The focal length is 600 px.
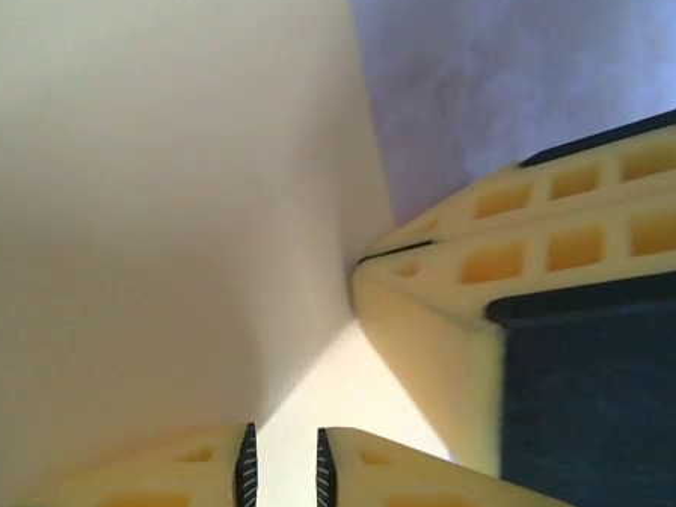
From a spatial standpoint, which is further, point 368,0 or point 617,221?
point 368,0

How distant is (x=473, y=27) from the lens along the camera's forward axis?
4.84 inches

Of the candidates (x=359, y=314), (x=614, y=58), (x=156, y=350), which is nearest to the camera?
(x=156, y=350)

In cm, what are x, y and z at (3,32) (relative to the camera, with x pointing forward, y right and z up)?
(7.2, -4.3, 2.9)

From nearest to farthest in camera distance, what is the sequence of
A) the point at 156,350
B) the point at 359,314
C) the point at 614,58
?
the point at 156,350 < the point at 359,314 < the point at 614,58

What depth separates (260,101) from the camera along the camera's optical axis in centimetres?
9.6

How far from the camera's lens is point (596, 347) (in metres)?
0.074

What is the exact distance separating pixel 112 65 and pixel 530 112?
0.315 ft

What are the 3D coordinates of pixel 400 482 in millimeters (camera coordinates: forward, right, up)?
(73, 7, -27)

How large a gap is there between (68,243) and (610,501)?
0.279 feet

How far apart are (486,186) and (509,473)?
0.165 feet

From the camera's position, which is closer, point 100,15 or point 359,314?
point 100,15

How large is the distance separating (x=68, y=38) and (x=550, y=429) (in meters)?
0.084

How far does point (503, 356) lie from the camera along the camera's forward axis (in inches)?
3.13

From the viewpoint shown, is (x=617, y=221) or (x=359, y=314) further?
(x=359, y=314)

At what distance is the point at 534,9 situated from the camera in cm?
13.4

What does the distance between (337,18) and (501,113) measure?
4.9 centimetres

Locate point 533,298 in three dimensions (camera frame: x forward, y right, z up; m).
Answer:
(0.079, 0.025, -0.006)

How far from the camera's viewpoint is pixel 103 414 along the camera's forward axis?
0.090 m

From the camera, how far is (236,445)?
82 mm

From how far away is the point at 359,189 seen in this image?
113 millimetres

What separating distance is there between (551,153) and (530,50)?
0.035m

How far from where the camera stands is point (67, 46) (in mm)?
77
